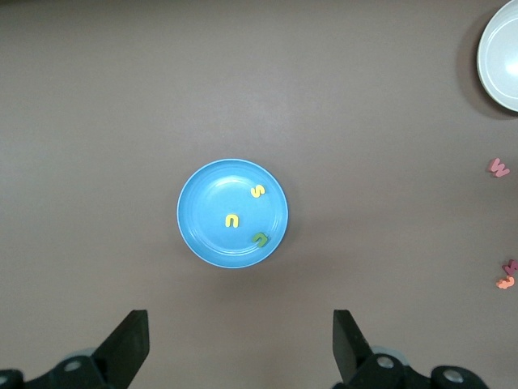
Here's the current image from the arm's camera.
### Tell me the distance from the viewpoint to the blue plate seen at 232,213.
57.9 cm.

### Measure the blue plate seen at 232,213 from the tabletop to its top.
1.8 cm.

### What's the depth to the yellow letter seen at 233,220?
57.7 cm.

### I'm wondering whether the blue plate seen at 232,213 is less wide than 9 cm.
Nope.

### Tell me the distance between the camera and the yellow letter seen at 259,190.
57.0 cm.

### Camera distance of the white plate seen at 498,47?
54.6 cm.

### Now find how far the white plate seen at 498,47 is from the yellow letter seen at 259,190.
48.8 cm.

